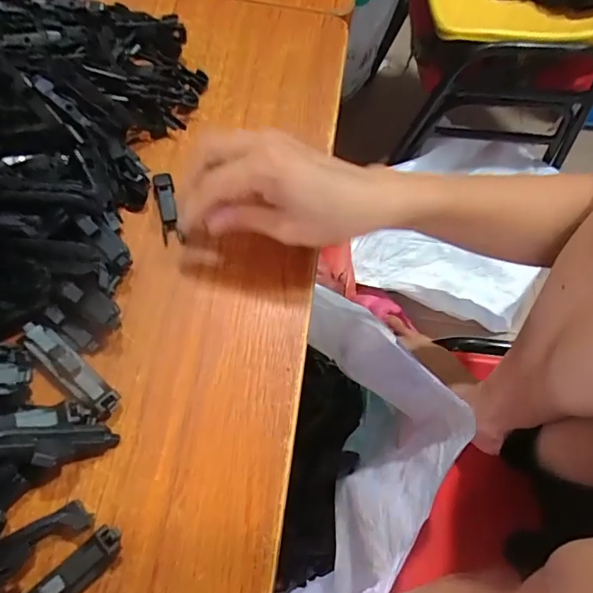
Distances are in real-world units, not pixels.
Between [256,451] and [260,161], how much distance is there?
6.67 inches

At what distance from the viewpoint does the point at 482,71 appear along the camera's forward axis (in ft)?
2.54

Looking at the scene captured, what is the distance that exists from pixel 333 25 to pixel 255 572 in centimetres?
43.9

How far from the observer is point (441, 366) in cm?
48.9

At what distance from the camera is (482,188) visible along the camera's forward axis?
1.103 feet

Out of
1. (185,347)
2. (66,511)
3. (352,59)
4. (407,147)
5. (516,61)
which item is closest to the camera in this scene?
(66,511)

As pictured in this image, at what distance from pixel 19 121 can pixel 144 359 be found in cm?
18.2

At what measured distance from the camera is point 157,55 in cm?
38.6

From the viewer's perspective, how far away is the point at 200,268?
12.99 inches

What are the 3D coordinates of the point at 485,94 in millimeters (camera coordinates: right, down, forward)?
(324, -347, 817)

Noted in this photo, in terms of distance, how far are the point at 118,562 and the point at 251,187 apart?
0.719 feet

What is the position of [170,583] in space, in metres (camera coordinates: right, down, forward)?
(-0.068, 0.154, 0.255)

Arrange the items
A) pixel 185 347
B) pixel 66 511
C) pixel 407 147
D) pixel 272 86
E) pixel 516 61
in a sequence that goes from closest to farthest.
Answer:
pixel 66 511 → pixel 185 347 → pixel 272 86 → pixel 516 61 → pixel 407 147

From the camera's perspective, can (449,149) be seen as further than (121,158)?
Yes

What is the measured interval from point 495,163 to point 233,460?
2.975 feet

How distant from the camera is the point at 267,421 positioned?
29.2cm

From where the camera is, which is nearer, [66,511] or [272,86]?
[66,511]

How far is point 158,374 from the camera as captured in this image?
0.30 m

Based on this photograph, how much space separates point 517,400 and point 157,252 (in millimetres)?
297

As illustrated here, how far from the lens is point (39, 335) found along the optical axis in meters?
0.29

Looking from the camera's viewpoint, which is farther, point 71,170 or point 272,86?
point 272,86

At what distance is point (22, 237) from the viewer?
0.28m

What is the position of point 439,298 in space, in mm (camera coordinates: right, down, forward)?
(263, 3, 872)
